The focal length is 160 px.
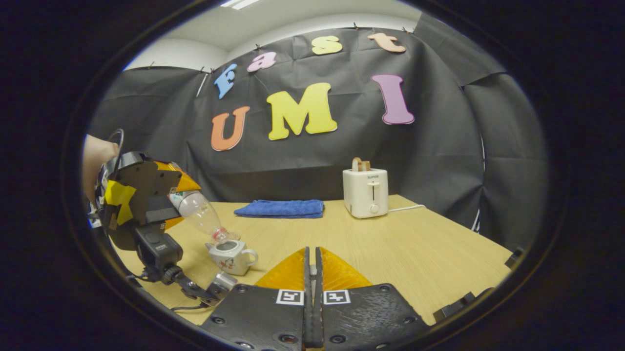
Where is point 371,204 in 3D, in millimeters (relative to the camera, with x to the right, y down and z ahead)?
(176, 85, 454)

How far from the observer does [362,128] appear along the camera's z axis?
629mm

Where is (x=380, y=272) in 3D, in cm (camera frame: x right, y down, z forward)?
(11.1, 18.0, 20.3)

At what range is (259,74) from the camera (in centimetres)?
77.7

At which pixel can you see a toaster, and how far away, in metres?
[365, 192], 0.454 metres

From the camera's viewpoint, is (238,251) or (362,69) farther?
(362,69)

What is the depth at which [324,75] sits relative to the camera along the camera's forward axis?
66.5 cm

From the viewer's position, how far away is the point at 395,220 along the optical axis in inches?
16.41

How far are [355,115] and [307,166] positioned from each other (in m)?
0.350

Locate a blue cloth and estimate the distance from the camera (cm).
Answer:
(281, 208), 58.6 cm

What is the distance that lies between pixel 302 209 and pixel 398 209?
349 millimetres

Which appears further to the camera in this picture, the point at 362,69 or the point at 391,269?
the point at 362,69

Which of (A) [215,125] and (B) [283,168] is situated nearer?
(B) [283,168]

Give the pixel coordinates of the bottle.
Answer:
[202,212]

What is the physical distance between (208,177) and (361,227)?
98.1 centimetres

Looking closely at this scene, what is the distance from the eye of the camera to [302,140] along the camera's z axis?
73.0cm

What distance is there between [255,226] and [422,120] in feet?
2.744

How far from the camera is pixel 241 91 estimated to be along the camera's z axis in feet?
2.700

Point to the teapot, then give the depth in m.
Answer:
(232, 256), 0.198 m

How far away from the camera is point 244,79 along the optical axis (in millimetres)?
812

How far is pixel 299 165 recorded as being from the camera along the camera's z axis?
0.734m
